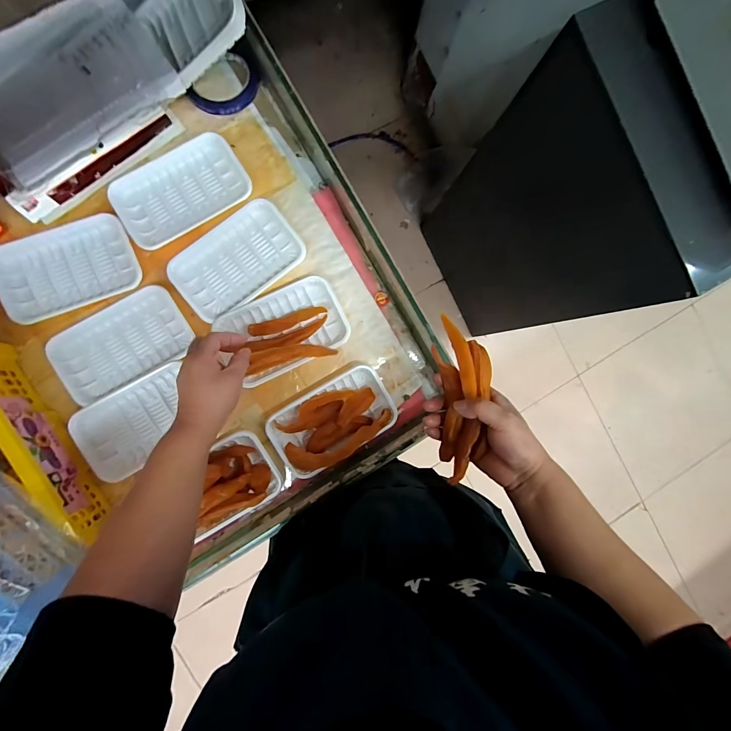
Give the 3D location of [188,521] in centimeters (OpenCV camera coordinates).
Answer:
(-16.6, 14.6, 32.0)

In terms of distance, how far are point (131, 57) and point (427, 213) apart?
96.7cm

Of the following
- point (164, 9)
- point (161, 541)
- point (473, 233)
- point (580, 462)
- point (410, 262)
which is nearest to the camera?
point (161, 541)

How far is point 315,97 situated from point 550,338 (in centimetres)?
115.9

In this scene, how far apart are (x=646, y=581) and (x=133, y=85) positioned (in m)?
0.73

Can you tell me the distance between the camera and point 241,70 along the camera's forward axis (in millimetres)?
489

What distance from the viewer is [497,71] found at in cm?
84.9

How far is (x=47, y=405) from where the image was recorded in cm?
48.7

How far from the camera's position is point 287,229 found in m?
0.49

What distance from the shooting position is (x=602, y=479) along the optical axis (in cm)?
141.3

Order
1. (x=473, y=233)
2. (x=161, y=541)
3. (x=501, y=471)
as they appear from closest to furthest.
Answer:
(x=161, y=541) → (x=501, y=471) → (x=473, y=233)

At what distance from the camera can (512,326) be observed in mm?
1074

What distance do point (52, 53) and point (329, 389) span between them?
55.9 cm

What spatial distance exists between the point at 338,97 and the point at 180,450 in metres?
1.21

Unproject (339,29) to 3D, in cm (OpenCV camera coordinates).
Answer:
(-8.1, -103.2, 104.7)

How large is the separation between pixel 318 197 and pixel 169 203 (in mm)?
209

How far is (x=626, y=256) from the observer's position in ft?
2.11

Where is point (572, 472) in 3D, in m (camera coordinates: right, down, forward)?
(0.880, 0.455, 1.449)

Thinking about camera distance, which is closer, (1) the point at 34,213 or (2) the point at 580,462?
(1) the point at 34,213

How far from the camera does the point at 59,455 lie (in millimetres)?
456

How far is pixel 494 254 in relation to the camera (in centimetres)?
101.2

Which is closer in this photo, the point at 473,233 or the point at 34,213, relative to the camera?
the point at 34,213

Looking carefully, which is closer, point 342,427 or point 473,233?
point 342,427
